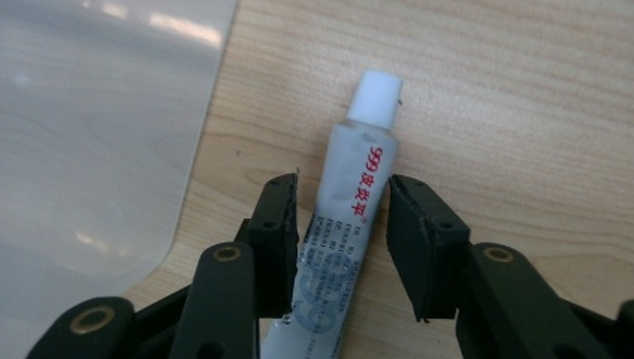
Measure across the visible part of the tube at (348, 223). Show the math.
Real size: about 2.0 cm
Opposite edges: (314, 212), (371, 231)
Size in pixels = sqrt((371 - 314)^2 + (231 - 212)^2) = 60 px
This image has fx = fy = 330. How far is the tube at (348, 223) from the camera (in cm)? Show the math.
Depth = focal length * real size / size in pixels = 330 * 2.0 / 60 = 11.0 cm
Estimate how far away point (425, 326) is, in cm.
12.3
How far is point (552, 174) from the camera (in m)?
0.113
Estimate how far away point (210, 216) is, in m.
0.127
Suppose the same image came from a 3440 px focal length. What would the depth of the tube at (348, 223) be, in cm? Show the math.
Depth = focal length * real size / size in pixels = 3440 * 2.0 / 60 = 114.7 cm
